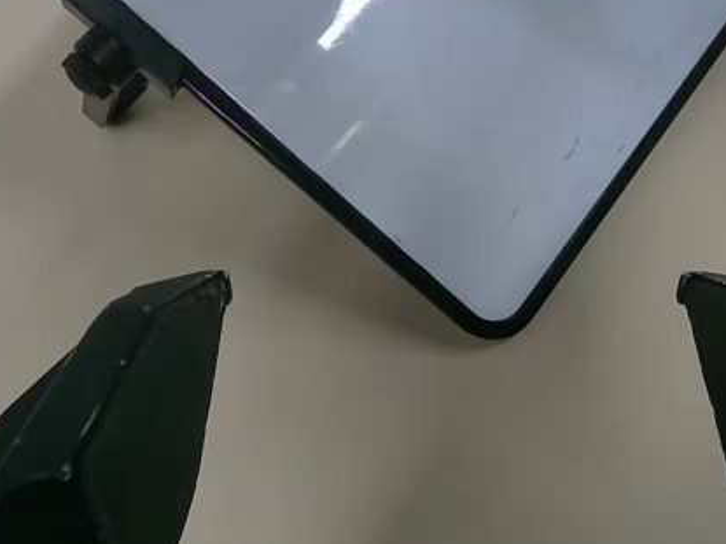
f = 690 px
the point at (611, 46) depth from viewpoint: 0.187 meters
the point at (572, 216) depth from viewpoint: 0.183 meters
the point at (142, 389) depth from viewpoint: 0.072 meters
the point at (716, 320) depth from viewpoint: 0.092 meters
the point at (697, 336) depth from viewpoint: 0.098 meters
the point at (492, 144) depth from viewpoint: 0.180 meters
